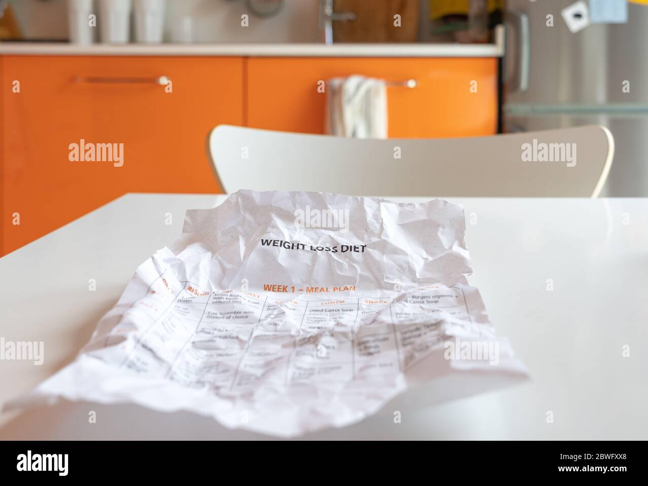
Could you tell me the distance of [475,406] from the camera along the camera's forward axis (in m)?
0.26

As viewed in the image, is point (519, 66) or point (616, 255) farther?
point (519, 66)

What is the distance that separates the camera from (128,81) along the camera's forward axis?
7.14 ft

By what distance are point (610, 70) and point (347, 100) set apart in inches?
36.4

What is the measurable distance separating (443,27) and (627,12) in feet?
2.13

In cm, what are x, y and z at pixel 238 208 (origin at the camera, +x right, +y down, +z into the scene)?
(-7, -3, 49)

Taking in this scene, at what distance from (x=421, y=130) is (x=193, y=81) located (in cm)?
81

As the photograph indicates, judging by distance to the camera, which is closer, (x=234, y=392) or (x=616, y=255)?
(x=234, y=392)

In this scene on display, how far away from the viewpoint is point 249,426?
0.69 feet

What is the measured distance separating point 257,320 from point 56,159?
6.88 feet

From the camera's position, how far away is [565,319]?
0.36 metres

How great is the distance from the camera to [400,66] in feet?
7.22

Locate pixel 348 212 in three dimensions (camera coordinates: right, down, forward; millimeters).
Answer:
(19, -24, 495)

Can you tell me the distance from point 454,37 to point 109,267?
2297 millimetres

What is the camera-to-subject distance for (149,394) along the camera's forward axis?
227mm

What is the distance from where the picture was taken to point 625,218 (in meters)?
0.66

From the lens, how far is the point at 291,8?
261 centimetres

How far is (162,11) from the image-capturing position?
250 cm

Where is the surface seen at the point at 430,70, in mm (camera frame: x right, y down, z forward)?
(366, -595, 2195)
